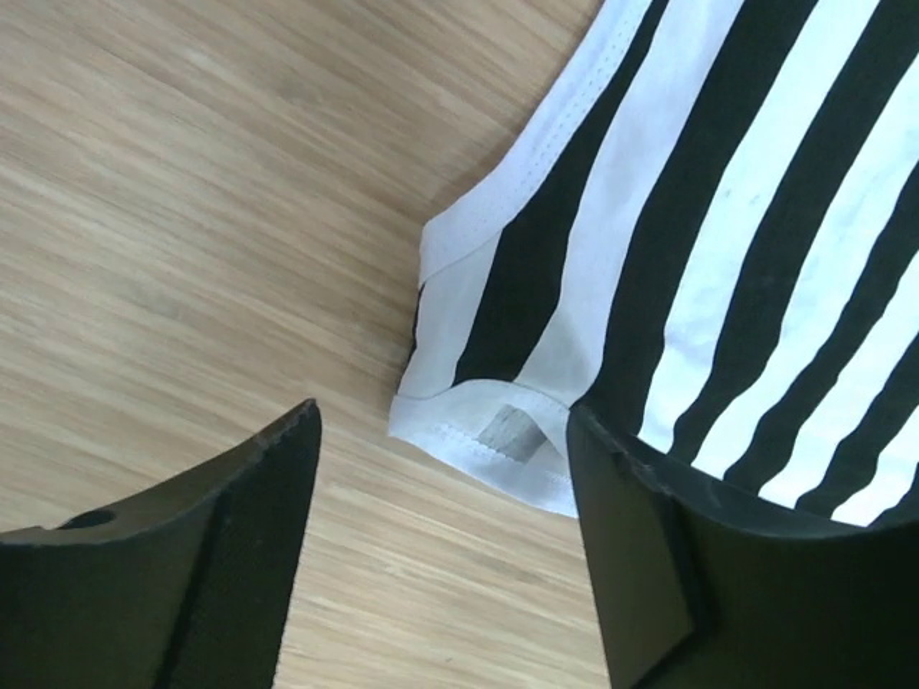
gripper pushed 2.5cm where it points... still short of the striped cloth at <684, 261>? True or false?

True

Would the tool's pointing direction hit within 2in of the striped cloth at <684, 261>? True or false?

False

